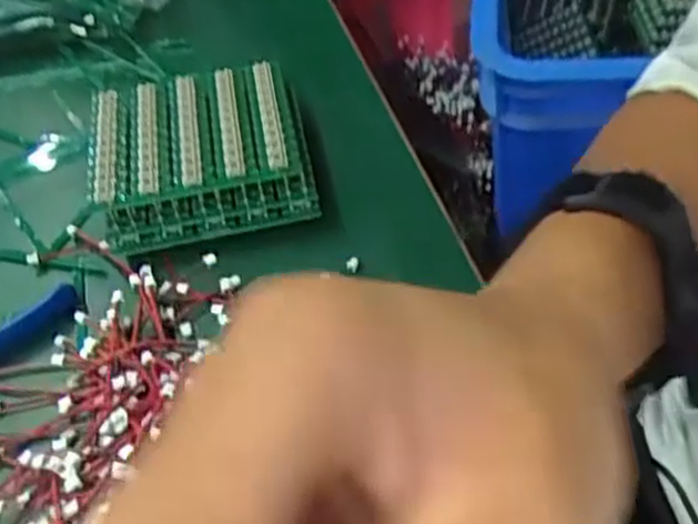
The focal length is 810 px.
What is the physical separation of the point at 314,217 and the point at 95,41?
207mm

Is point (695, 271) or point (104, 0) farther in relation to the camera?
point (104, 0)

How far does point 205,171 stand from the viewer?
0.343 metres

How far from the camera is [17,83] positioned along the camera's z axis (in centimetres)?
45.7

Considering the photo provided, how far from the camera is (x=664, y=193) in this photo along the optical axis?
0.749ft

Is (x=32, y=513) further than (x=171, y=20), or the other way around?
(x=171, y=20)

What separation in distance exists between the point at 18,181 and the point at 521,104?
28.8cm

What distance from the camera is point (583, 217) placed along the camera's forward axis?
0.216m

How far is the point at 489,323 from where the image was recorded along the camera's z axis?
0.469 ft

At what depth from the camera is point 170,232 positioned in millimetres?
345

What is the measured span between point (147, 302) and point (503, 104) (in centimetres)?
27.4

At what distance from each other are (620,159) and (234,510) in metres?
0.258

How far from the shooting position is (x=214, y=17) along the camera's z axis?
1.570 ft

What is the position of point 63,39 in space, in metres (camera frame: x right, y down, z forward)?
(-0.161, -0.126, 0.470)

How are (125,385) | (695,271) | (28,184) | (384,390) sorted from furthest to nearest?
(28,184), (125,385), (695,271), (384,390)

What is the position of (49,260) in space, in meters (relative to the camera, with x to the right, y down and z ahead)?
(-0.128, -0.001, 0.356)

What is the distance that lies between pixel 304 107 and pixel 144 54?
0.388ft

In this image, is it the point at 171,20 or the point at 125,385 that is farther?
the point at 171,20

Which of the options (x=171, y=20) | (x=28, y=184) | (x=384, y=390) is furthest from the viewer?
(x=171, y=20)

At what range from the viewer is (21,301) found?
361 millimetres

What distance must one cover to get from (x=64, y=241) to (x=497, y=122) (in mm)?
279

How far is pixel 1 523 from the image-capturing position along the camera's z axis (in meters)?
0.269

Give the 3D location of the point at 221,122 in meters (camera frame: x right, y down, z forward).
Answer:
(-0.055, -0.061, 0.358)
